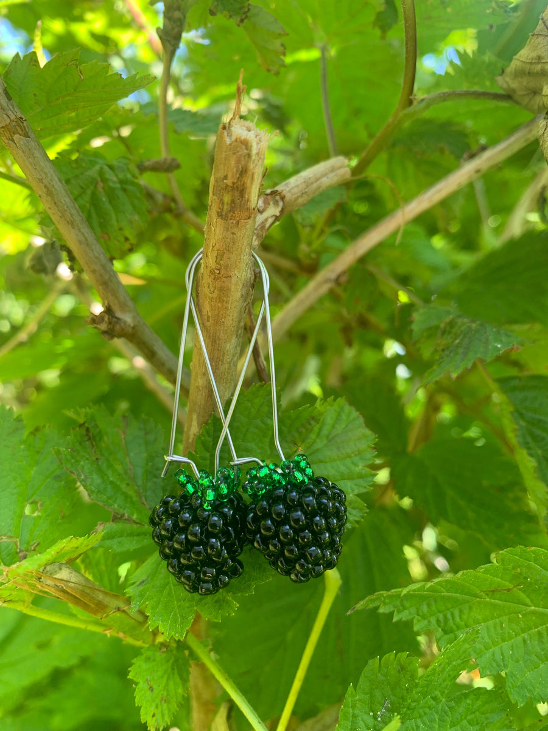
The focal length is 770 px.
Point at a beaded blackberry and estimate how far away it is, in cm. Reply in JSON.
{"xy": [296, 518], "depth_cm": 13.2}
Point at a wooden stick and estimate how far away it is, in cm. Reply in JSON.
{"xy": [226, 262], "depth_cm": 13.6}
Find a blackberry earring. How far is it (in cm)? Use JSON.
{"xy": [201, 496], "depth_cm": 13.6}
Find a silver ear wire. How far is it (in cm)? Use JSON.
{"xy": [209, 372], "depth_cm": 14.4}
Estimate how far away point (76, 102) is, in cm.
15.4
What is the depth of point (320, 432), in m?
0.161
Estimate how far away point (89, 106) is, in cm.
15.6
